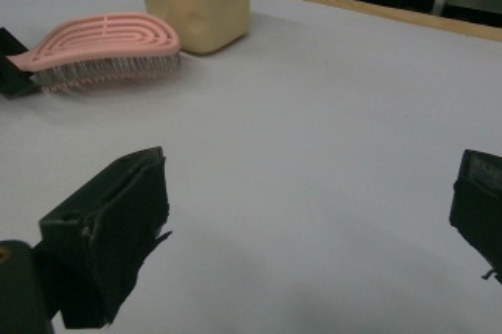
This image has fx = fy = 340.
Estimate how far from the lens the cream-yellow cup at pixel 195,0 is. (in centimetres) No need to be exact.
It's 29 cm away.
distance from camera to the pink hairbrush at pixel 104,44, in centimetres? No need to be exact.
Around 27 cm.
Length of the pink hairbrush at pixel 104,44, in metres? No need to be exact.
close to 0.13 m
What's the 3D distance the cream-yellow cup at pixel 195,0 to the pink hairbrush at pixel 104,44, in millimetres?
Somewhere around 83 mm.
